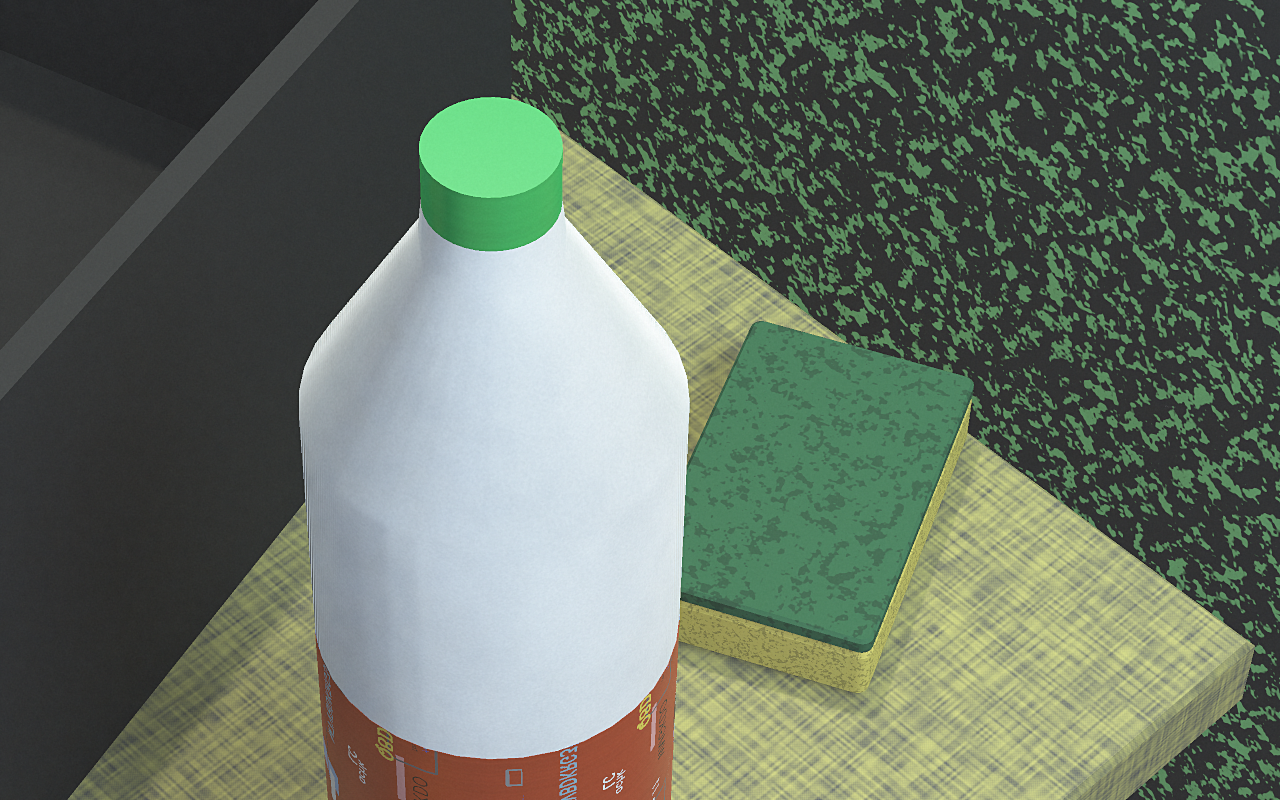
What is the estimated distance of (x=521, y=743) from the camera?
0.818 m

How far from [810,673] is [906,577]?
1.72 inches

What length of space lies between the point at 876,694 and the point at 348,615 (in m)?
0.265

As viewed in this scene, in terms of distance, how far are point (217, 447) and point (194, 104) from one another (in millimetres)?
202

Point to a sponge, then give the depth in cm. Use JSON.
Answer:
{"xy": [814, 502], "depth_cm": 104.5}

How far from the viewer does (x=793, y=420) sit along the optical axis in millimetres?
1066

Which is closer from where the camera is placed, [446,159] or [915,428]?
[446,159]

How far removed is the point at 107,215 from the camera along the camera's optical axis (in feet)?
3.771

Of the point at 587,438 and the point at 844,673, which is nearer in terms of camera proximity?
the point at 587,438

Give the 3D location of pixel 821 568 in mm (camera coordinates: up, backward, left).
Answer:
(-49, -1028, -53)

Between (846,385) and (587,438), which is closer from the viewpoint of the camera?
(587,438)

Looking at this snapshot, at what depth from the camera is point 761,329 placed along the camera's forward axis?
1.090 metres

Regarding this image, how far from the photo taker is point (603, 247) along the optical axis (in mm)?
1149

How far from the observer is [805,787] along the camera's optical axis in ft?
3.307

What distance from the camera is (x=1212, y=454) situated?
123.3 cm

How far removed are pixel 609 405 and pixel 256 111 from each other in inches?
8.55

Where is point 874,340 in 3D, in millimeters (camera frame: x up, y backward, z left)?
(23, -1353, -90)

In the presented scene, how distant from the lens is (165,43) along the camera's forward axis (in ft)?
3.784
